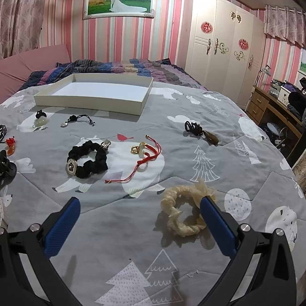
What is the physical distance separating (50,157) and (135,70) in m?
1.644

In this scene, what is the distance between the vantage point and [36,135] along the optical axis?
0.748ft

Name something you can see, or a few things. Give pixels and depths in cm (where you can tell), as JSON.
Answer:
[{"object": "red cord bracelet", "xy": [148, 157]}, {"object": "wooden desk", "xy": [280, 110]}, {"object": "cream scrunchie", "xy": [184, 212]}, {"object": "wardrobe", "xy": [221, 47], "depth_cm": 177.4}, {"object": "tray", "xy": [92, 100], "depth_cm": 30.1}, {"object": "black scrunchie", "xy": [88, 161], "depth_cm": 18.2}]

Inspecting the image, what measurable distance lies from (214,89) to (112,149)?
271.5 cm

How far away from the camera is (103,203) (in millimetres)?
161

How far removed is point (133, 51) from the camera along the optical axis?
2.319 metres

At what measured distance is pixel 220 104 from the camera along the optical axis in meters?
0.471

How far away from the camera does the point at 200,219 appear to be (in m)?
0.159

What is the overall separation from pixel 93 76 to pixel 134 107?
320 mm

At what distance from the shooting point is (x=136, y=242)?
134 millimetres

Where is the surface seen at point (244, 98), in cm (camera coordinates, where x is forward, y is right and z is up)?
(242.4, 191.7, 111.7)

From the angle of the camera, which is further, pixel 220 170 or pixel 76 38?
pixel 76 38

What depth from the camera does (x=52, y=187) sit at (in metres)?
0.159

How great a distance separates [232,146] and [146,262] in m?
0.283

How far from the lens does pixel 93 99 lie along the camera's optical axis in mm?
299

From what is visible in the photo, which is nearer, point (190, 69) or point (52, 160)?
point (52, 160)

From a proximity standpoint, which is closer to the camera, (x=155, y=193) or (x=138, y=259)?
(x=138, y=259)

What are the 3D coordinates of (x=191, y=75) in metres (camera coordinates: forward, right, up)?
(2.162, 0.689, 1.318)
